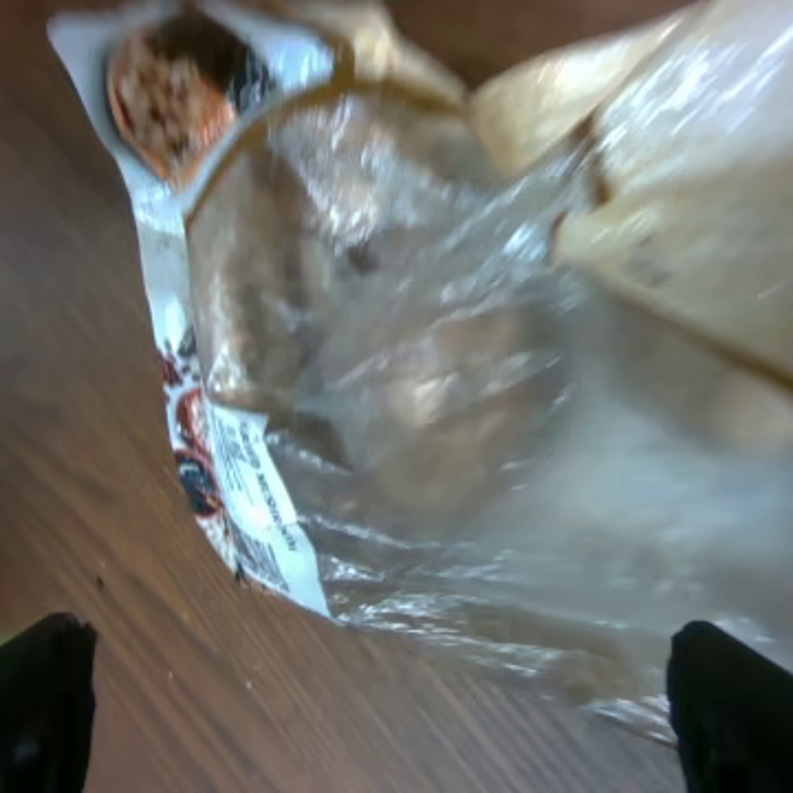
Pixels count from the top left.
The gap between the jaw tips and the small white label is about 2.0 inches.
